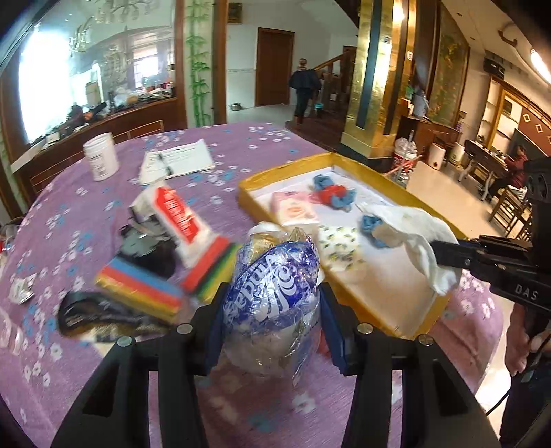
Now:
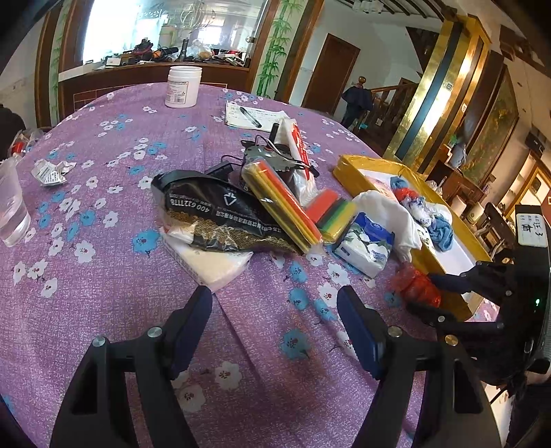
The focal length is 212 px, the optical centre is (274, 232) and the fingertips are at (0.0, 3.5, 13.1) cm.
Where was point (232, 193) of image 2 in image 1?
[106, 299]
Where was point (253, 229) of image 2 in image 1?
[129, 322]
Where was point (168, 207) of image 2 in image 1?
[68, 327]
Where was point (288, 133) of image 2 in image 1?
[151, 204]
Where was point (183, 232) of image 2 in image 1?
[88, 336]
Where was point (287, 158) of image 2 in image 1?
[153, 235]
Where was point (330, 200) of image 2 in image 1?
[214, 253]
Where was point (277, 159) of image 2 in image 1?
[147, 238]
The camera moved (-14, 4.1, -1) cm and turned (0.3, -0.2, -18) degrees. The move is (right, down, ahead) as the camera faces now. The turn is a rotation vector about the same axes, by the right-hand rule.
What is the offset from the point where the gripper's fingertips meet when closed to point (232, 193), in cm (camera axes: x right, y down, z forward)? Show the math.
Match in image 1: (106, 299)
Lens distortion: too large to triangulate
Estimated depth ≈ 15.3 cm
Right of the camera = (x - centre x) × depth / focal length = (232 - 274) × 15.3 / 212 = -3.0 cm
Down from the camera = (y - centre y) × depth / focal length = (193 - 232) × 15.3 / 212 = -2.8 cm
From the fingertips = (right, down, depth) - fingertips = (-3.0, -2.8, 15.3) - (0.0, 3.5, 13.1) = (-3.0, -6.3, 2.2) cm
Between the fingers? no
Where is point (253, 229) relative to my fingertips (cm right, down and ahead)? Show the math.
Match in image 1: (129, 322)
Lens distortion: too large to triangulate
Estimated depth ≈ 16.2 cm
Right of the camera = (x - centre x) × depth / focal length = (253 - 274) × 16.2 / 212 = -1.6 cm
Down from the camera = (y - centre y) × depth / focal length = (229 - 232) × 16.2 / 212 = -0.2 cm
From the fingertips = (right, down, depth) - fingertips = (-1.6, -0.2, 16.2) - (0.0, 3.5, 13.1) = (-1.6, -3.7, 3.1) cm
Between the fingers? no
